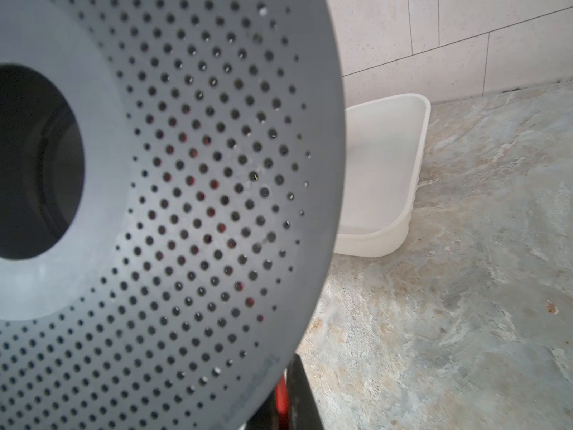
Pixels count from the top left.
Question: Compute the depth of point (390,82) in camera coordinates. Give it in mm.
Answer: 464 millimetres.

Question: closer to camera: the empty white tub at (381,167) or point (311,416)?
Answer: Point (311,416).

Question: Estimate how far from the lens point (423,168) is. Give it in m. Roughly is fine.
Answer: 0.36 metres.

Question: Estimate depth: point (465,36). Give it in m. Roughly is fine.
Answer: 0.37 metres.

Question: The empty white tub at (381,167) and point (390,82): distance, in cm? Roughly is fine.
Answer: 18 centimetres.

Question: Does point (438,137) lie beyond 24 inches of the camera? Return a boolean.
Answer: False

